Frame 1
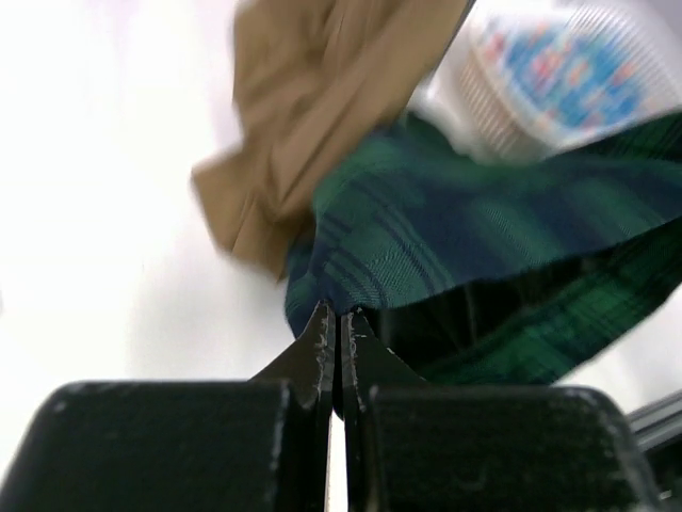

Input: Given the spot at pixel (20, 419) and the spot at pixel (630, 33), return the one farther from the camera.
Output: The spot at pixel (630, 33).
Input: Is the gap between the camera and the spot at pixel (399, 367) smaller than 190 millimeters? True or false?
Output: True.
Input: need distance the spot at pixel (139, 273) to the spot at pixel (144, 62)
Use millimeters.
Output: Roughly 272 millimeters.
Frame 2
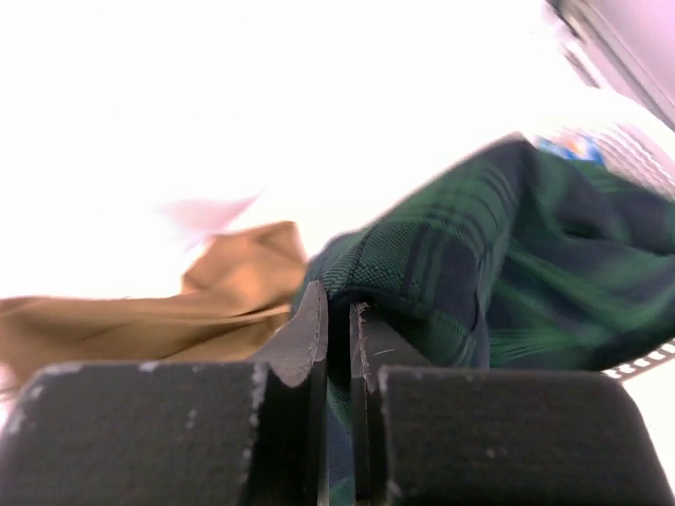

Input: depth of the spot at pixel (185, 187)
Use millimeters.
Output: Roughly 515 millimeters.
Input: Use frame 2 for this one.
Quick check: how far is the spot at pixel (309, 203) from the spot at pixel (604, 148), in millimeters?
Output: Roughly 340 millimeters.
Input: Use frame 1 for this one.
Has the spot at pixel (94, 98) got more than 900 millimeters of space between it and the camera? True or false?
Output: False.
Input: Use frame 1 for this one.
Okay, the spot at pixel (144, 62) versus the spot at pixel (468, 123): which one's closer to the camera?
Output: The spot at pixel (144, 62).
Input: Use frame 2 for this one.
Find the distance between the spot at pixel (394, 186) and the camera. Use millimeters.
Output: Roughly 451 millimeters.
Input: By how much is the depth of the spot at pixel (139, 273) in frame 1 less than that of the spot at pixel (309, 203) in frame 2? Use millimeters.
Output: 151 millimeters.
